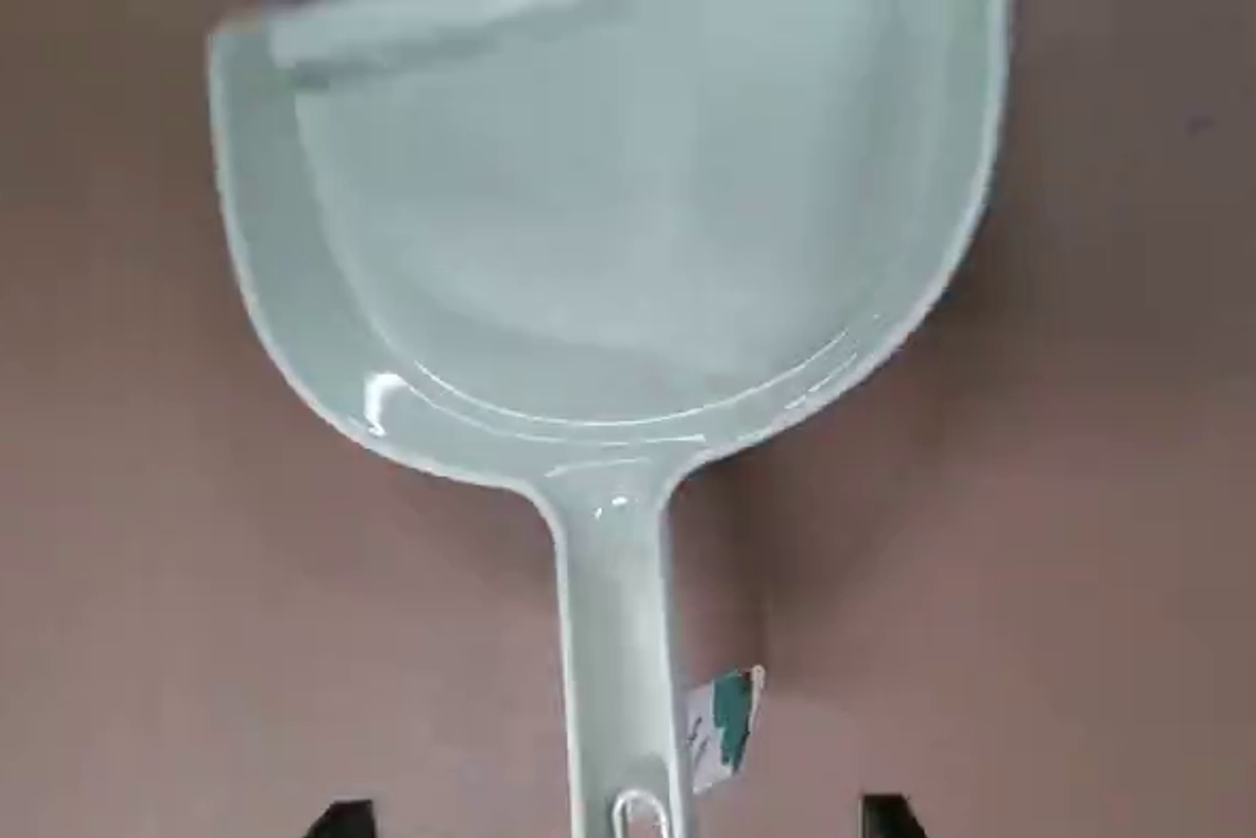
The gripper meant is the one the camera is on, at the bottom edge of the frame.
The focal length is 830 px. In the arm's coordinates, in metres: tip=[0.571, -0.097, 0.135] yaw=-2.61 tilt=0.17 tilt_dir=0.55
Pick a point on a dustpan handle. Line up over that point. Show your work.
Dustpan handle: at (623, 724)
Where the gripper would land: (676, 705)
Gap right in the picture ~ -0.013 m
Gap up in the picture ~ -0.004 m
Picture right, in the arm's axes = (cos(yaw), sin(yaw)) = (cos(-2.61), sin(-2.61)) = (-0.862, -0.507)
Picture up, in the arm's axes = (-sin(yaw), cos(yaw)) = (0.507, -0.862)
Move = gap right * picture right + gap up * picture up = -0.013 * (-0.862, -0.507) + (-0.004) * (0.507, -0.862) = (0.009, 0.010) m
Target = tip + move = (0.571, -0.097) + (0.009, 0.010) = (0.580, -0.087) m
Length of the move = sqrt(0.009**2 + 0.010**2) = 0.013 m
Lined up to begin with (within 0.02 m)? 0.013 < 0.02, so yes
